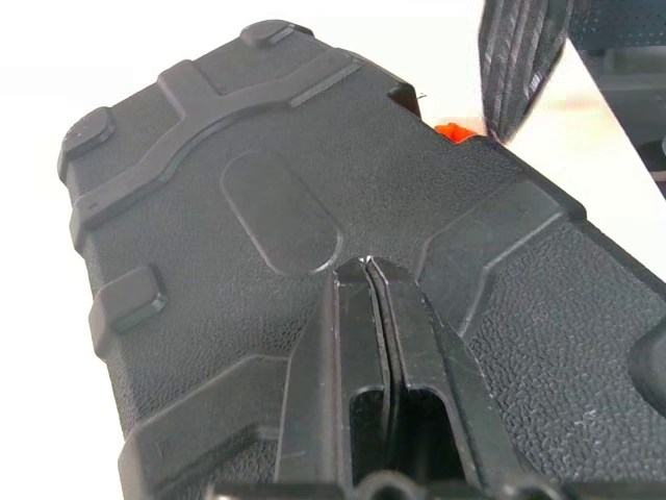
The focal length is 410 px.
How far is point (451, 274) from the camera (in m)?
0.105
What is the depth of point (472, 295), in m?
0.102
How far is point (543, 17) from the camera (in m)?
0.137
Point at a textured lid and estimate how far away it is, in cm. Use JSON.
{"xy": [260, 198], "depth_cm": 14.4}
